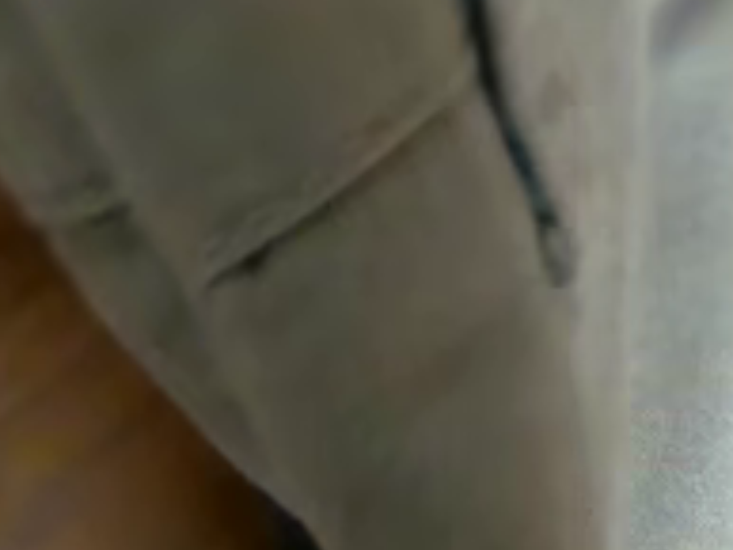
Relative to the camera, the point at (x=609, y=540) sits at a depth of 170mm.
The distance from the camera to the point at (x=434, y=267) is 157mm.
Seen from the camera, of the point at (x=560, y=233) and the point at (x=32, y=89) the further one is the point at (x=560, y=233).
Looking through the camera, the point at (x=393, y=138) is about 156mm away.
